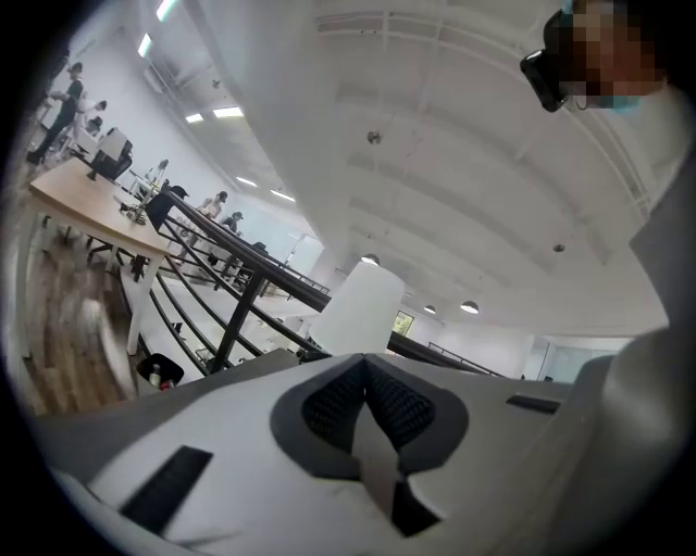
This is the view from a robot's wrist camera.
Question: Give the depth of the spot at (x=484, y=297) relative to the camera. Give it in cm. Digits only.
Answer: 451.7

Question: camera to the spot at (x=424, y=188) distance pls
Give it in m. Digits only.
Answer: 2.742

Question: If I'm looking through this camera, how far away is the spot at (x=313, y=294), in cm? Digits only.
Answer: 67.1

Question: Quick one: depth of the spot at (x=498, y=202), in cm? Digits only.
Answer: 207.4

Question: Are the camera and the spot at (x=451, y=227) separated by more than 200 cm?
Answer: yes

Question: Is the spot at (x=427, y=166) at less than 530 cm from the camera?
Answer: yes

